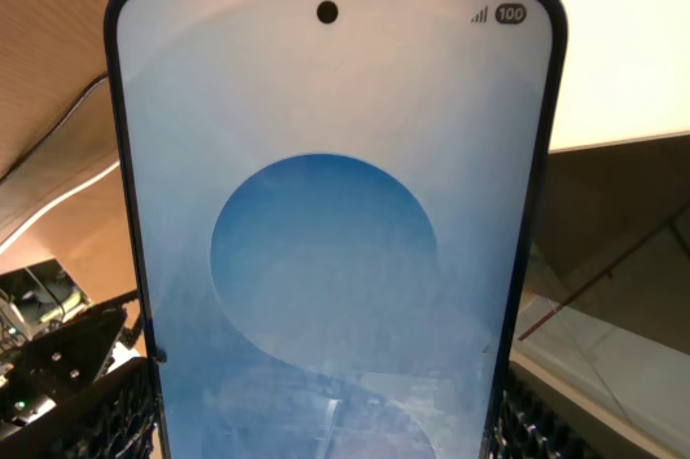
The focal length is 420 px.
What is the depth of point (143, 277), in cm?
8.5
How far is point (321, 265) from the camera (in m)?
0.083
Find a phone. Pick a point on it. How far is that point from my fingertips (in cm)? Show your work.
Where the fingertips would meet: at (323, 381), depth ≈ 9.5 cm
Phone: at (334, 123), depth ≈ 7.5 cm
Forward = object depth - fingertip depth = 7.5 - 9.5 = -2.0 cm
Right of the fingertips ≈ 0.2 cm
Down from the fingertips ≈ -5.3 cm
Distance = √(forward² + right² + down²) = √((-2.0)² + 0.2² + (-5.3)²) = 5.7 cm
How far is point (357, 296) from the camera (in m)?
0.085
